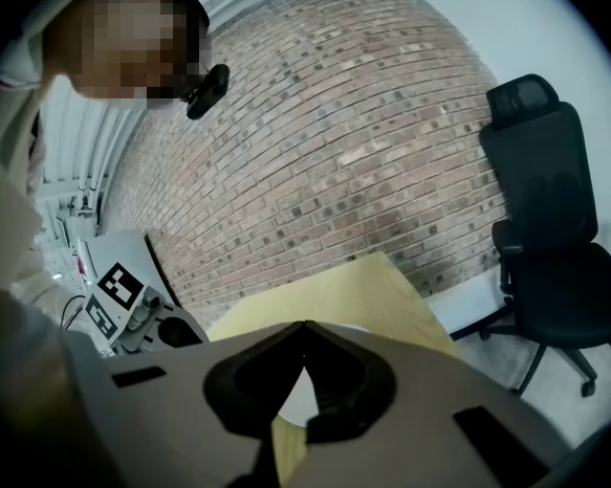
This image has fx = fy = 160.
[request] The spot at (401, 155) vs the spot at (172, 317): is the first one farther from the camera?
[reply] yes
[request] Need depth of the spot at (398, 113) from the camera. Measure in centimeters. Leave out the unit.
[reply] 48.0
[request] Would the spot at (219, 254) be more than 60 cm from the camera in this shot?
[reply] yes
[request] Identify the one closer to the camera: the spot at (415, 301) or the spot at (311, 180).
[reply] spot at (415, 301)
